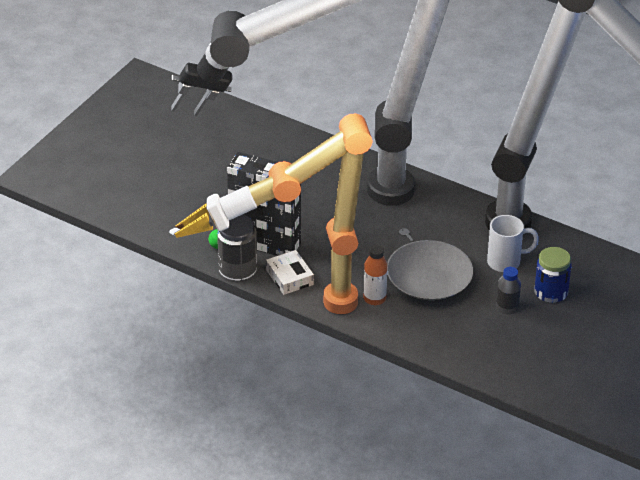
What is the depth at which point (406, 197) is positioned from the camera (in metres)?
4.54

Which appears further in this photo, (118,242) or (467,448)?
(467,448)

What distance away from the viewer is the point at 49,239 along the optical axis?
553.7 centimetres

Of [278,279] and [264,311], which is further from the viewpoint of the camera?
[264,311]

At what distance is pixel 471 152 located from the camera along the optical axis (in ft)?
19.12

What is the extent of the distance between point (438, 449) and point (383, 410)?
18.5 centimetres

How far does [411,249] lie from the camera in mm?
4399

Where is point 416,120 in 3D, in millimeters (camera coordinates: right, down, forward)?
(281, -348, 5935)

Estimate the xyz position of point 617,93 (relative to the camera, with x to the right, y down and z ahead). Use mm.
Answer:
(882, -434, 6037)

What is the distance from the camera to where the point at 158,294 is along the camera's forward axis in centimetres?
537.8

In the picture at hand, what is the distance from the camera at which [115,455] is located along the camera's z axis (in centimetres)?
495.3

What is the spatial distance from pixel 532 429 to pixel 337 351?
0.55 meters

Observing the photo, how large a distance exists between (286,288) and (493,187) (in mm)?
1520

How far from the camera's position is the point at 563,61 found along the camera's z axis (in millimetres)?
4148

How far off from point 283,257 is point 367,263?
216 mm

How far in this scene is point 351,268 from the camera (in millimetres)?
4237

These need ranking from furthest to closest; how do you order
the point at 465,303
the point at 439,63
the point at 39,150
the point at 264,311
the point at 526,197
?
the point at 439,63
the point at 526,197
the point at 264,311
the point at 39,150
the point at 465,303
